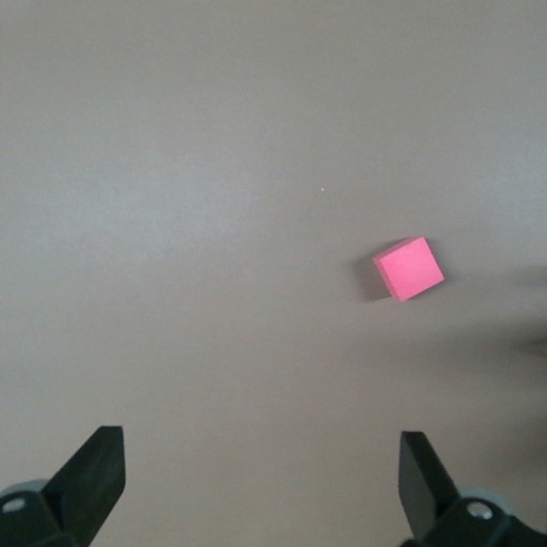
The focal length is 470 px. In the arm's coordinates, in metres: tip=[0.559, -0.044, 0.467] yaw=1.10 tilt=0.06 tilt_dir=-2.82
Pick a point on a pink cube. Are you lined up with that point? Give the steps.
Pink cube: at (407, 265)
Spot straight below the gripper: (301, 310)
Gap right in the image ≈ 0.132 m
Gap up in the image ≈ 0.059 m
Image right, in the arm's axes = (cos(yaw), sin(yaw)) = (cos(1.10), sin(1.10)) = (0.454, 0.891)
Image up, in the arm's axes = (-sin(yaw), cos(yaw)) = (-0.891, 0.454)
Move = gap right × image right + gap up × image up = 0.132 × (0.454, 0.891) + 0.059 × (-0.891, 0.454) = (0.007, 0.144) m
Target = tip + move = (0.559, -0.044) + (0.007, 0.144) = (0.566, 0.100) m
Length of the move = √(0.007² + 0.144²) = 0.144 m
Lined up (within 0.02 m)? 0.144 ≥ 0.02, so no
